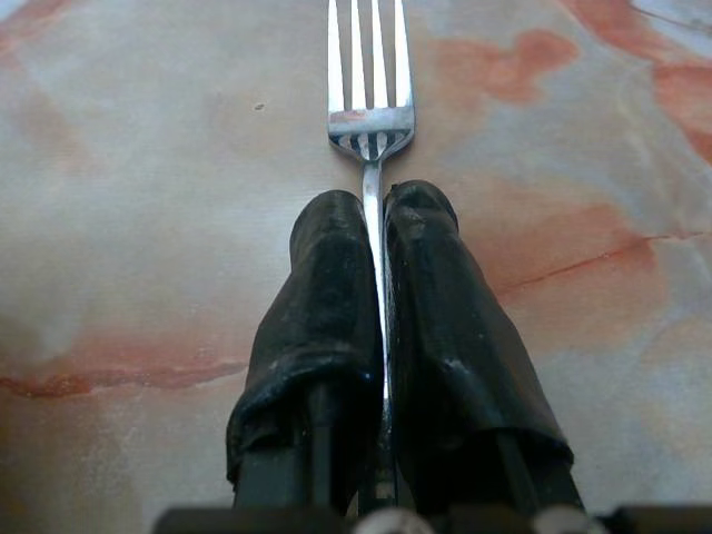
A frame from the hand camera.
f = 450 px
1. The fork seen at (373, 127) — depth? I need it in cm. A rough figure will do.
13 cm.
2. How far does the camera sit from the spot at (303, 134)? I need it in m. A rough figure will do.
0.12 m.
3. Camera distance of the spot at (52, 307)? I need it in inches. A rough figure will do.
4 in.
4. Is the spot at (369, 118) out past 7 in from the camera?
No.
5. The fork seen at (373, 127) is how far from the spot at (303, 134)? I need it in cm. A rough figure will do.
2 cm.
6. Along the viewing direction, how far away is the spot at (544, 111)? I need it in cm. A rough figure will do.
13 cm.
